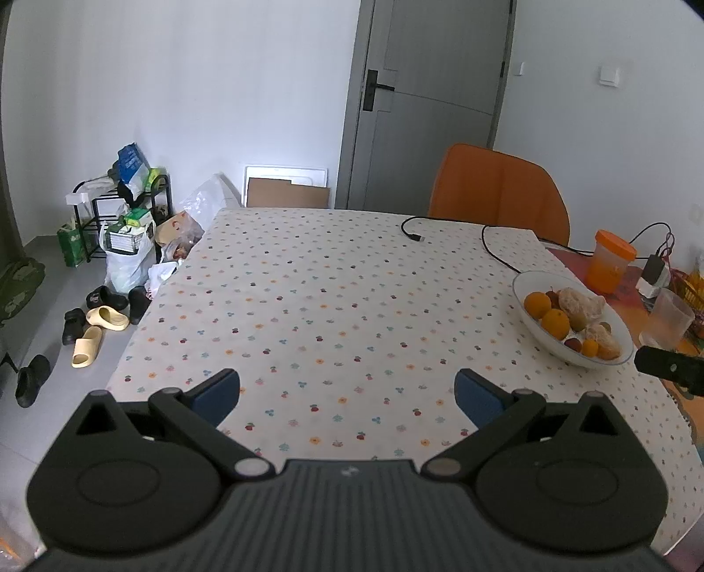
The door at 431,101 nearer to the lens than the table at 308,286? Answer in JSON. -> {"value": false}
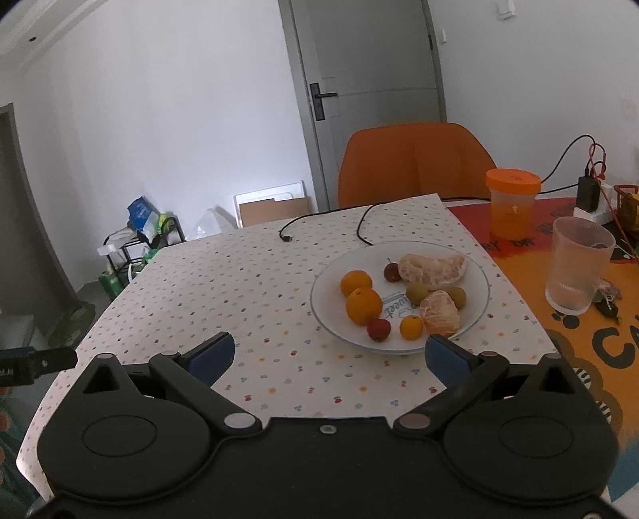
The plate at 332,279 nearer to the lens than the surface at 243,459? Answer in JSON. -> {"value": false}
